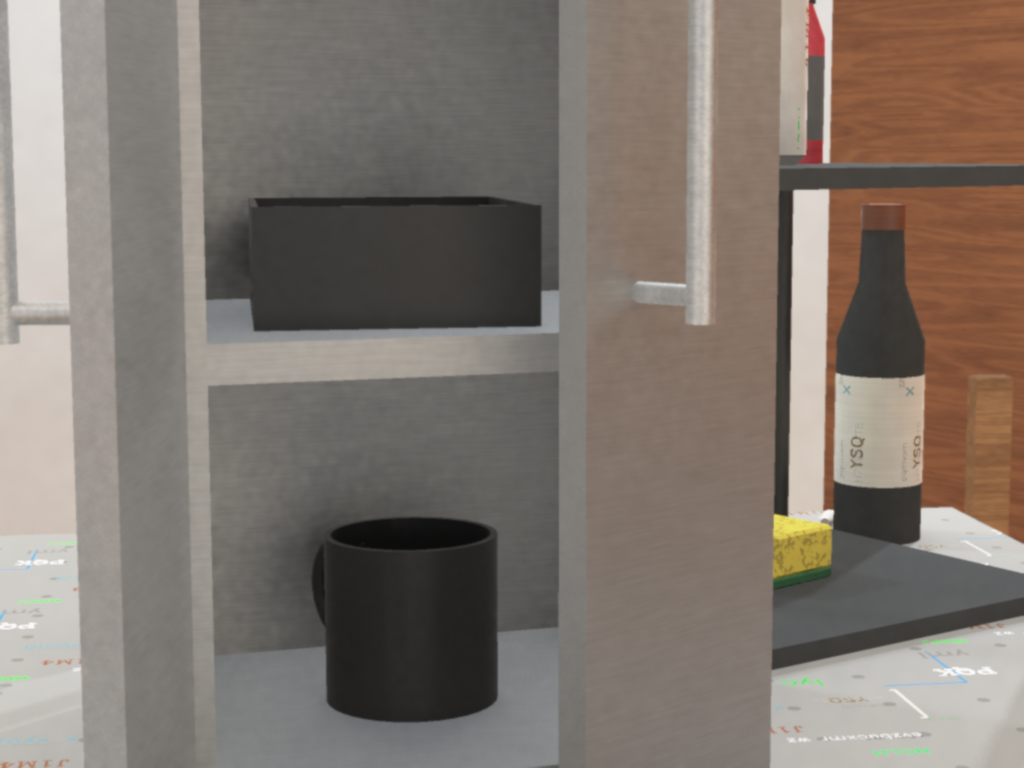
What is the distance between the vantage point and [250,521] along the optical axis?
94.4 centimetres

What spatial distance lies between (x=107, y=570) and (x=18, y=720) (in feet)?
1.06

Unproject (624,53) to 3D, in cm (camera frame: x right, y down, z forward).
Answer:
(4.1, -12.2, 69.0)

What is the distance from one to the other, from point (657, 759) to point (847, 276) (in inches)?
180.26

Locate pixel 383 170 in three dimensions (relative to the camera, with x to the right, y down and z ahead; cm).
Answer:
(-6.5, -10.7, 94.3)

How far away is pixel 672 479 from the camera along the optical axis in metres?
0.73

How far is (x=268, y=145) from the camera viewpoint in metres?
0.92

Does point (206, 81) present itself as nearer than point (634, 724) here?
No

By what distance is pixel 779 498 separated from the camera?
131.4cm

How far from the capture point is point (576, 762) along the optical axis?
712 mm

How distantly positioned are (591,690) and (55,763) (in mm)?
268

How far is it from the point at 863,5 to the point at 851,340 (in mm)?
4008

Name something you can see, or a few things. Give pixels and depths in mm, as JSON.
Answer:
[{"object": "mug", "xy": [409, 617], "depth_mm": 830}]

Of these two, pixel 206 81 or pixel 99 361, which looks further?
pixel 206 81

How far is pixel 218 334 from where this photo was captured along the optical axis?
752 millimetres

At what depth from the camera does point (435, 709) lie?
837 mm

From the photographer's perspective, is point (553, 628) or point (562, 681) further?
point (553, 628)

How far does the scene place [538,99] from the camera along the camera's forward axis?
96.3cm
